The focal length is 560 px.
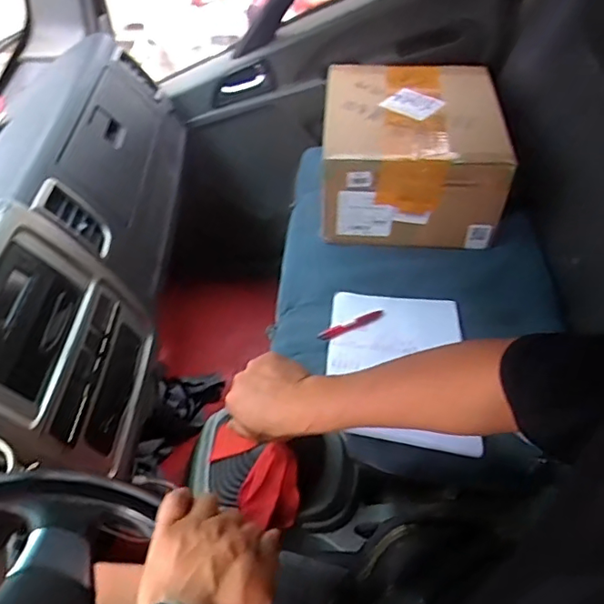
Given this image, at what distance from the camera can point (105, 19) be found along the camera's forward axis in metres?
1.220

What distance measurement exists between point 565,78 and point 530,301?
345 mm

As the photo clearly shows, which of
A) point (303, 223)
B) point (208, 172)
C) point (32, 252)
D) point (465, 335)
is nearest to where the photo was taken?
point (32, 252)

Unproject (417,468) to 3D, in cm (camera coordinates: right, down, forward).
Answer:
(15.4, 22.1, 74.5)

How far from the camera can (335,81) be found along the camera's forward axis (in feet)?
3.589

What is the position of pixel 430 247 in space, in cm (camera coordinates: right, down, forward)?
(24.2, -10.2, 105.5)

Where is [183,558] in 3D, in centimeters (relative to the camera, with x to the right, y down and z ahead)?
(-9.3, 20.1, 43.7)

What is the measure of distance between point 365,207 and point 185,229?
1.873 ft

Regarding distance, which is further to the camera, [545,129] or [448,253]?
[448,253]

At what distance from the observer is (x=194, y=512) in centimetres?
47.8

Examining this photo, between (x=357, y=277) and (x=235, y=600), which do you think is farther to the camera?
(x=357, y=277)

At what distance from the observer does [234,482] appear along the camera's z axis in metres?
0.773

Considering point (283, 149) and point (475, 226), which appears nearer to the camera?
point (475, 226)

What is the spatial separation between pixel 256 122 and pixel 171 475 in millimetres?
817

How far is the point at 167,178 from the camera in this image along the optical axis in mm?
1131

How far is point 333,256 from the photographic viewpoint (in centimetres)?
106.1

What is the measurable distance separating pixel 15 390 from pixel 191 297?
80.4 cm

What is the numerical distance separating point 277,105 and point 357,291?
55.8cm

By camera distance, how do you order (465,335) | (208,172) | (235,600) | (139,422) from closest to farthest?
(235,600) < (139,422) < (465,335) < (208,172)

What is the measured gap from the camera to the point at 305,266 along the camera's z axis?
1061 millimetres

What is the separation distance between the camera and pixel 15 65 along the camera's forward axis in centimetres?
122.7

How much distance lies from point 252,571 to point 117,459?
360mm

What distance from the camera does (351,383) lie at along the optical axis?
0.587 meters
